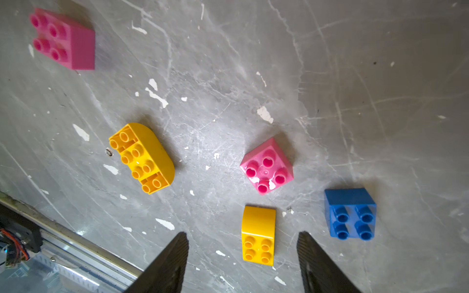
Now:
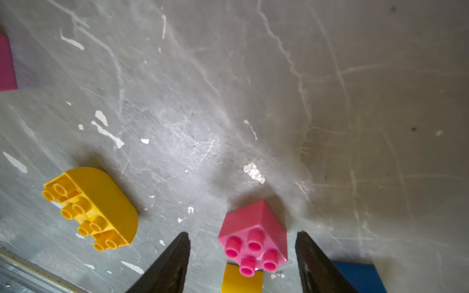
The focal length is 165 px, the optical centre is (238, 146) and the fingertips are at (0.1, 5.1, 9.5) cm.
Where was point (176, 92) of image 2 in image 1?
[208, 57]
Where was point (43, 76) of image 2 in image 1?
[115, 57]
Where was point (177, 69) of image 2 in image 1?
[210, 40]
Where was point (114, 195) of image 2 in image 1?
[158, 147]
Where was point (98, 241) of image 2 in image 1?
[146, 184]
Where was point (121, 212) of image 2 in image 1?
[163, 160]
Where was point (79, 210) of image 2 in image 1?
[135, 154]
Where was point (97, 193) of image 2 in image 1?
[147, 142]
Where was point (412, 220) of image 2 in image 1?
[388, 140]
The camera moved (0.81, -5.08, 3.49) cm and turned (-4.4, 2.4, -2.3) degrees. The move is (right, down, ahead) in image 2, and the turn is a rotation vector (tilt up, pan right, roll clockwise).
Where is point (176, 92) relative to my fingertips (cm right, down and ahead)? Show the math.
Same point in image 1: (208, 57)
Lens distortion: small, but non-square pixels can throw off triangulation
Depth by eye ≈ 9.3 cm
Right of the camera = (x − centre x) × depth ÷ focal length = (176 − 238) × 9.3 ÷ 165 = -3.5 cm
Down from the camera = (y − centre y) × depth ÷ focal length = (92 − 146) × 9.3 ÷ 165 = -3.0 cm
Offset = (right, down, depth) − fingertips = (-3.5, -3.0, 9.3) − (0.1, 5.1, 9.5) = (-3.6, -8.1, -0.2) cm
If I closed now, would that point be between the fingertips? no
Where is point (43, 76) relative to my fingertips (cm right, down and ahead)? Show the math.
Same point in image 1: (115, 57)
Lens distortion: small
Corrected for the turn = (115, 57) rotated by (4.4, -2.4, 2.3) degrees = (102, 31)
Parallax in x = 102 − 43 = 59 px
Pixels from centre = 102 − 238 = -136 px
Depth = (focal length × move right − pixels from centre × move ahead) ÷ parallax = (165 × 0.81 − (-136) × 3.49) ÷ 59 = (133.65 − (-474.64)) ÷ 59 = 608.29 ÷ 59 = 10.3 cm
Right of the camera ≈ -12.2 cm
Down from the camera ≈ -4.1 cm
Offset = (right, down, depth) − fingertips = (-12.2, -4.1, 10.3) − (0.1, 5.1, 9.5) = (-12.3, -9.2, 0.8) cm
If I closed now, would that point be between the fingertips? no
